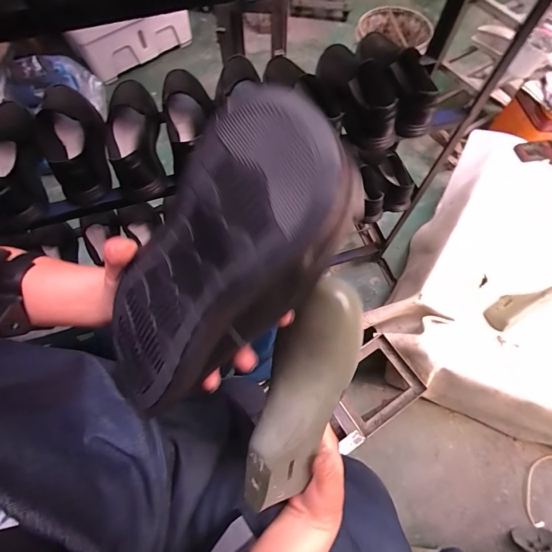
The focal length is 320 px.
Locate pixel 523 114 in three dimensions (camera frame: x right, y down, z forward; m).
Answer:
(0.979, -0.639, 1.278)

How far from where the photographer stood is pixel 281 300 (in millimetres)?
212

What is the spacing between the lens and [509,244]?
1.043 metres

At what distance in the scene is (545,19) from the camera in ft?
3.229

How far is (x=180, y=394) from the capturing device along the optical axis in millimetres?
244

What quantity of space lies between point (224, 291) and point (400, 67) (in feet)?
2.198

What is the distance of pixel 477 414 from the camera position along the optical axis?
1000 millimetres

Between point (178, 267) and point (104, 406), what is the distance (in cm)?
19.6

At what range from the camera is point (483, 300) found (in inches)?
39.65

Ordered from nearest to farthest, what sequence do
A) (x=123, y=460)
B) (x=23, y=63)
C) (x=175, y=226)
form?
(x=175, y=226) < (x=123, y=460) < (x=23, y=63)

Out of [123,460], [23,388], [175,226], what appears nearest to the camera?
[175,226]

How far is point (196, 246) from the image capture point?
197mm

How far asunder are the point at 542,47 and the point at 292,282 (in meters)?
1.312

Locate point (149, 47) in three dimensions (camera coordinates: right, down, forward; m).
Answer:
(-0.652, -1.179, 1.662)

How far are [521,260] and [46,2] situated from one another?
126.1 centimetres

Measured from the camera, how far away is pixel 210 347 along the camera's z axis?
219mm

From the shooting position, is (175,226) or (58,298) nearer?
(175,226)

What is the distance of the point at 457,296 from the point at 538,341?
27.8 cm

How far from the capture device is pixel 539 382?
2.732 ft

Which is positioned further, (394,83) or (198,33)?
(198,33)

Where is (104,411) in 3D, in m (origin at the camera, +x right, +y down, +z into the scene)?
(-0.166, 0.131, 0.313)

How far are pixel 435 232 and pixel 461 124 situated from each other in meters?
0.480

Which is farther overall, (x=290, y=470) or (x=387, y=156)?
(x=387, y=156)
